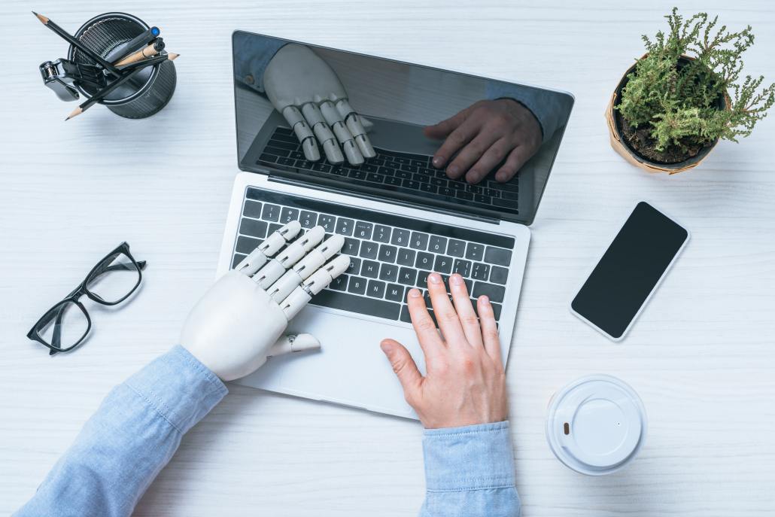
1. Give me the range from the camera to the smartphone.
A. 0.27 metres B. 0.16 metres C. 0.79 metres D. 0.46 metres
C
2. Give me the range from the camera to the surface at (360, 2).
A. 0.55 metres B. 1.28 metres C. 0.84 metres
C
3. Give me the range from the camera to the eyeglasses.
A. 1.61 metres B. 0.80 metres C. 3.24 metres D. 6.53 metres
B
4. Give me the range from the camera to the laptop keyboard at (382, 252).
A. 0.42 metres B. 0.78 metres
B
